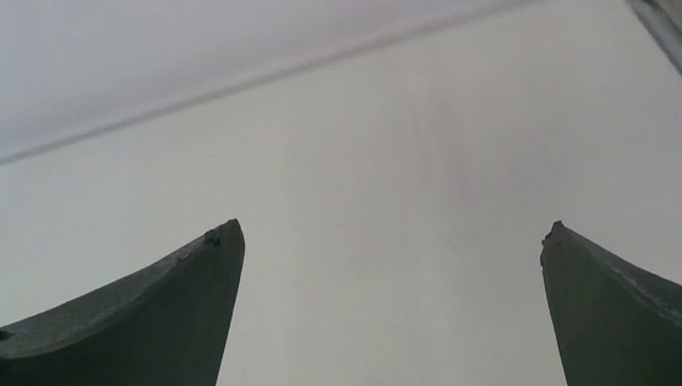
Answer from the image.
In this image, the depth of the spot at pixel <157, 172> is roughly 55.2 cm.
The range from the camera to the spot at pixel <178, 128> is 58.5 cm.
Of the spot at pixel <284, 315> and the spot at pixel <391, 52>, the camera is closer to the spot at pixel <284, 315>.
